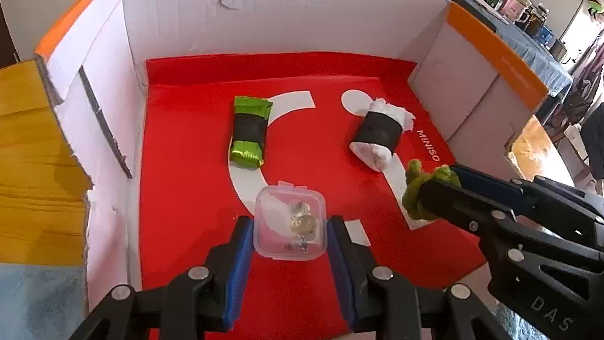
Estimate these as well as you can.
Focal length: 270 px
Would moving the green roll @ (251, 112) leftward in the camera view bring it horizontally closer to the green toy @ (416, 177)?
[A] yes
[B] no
[B]
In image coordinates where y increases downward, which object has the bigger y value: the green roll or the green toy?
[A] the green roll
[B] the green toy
[B]
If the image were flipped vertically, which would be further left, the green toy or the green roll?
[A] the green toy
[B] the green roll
[B]
